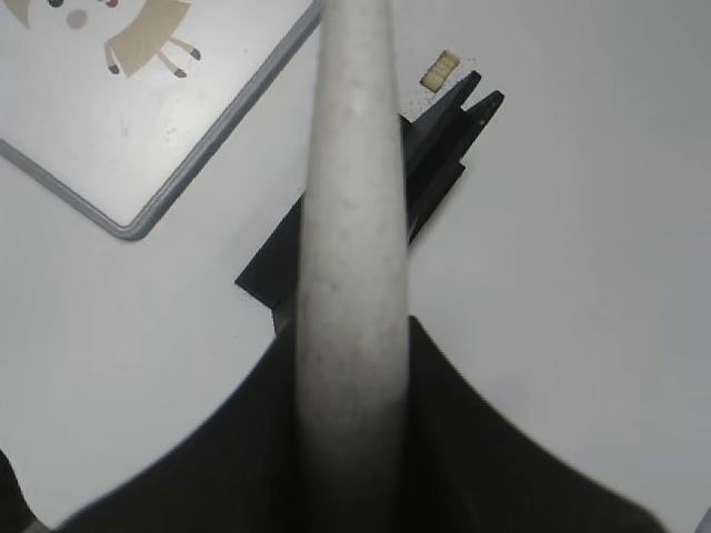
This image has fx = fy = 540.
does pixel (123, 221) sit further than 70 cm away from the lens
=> no
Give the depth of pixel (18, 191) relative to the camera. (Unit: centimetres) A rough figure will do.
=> about 34 cm
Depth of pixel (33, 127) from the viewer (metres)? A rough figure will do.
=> about 0.34 m
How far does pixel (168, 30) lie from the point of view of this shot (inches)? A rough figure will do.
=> about 14 in
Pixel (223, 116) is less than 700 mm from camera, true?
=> yes
